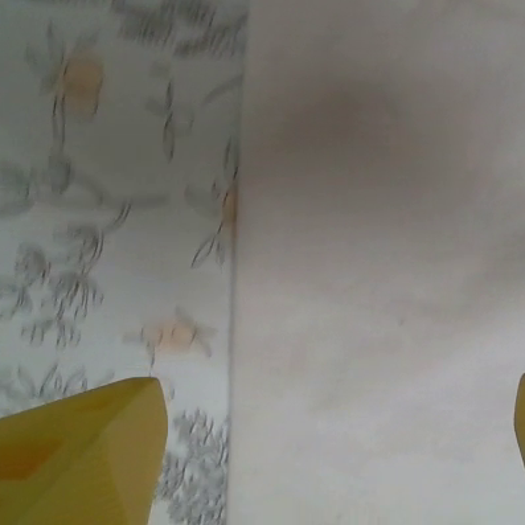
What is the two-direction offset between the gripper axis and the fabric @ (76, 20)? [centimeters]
7.3cm to the left, then 5.7cm up
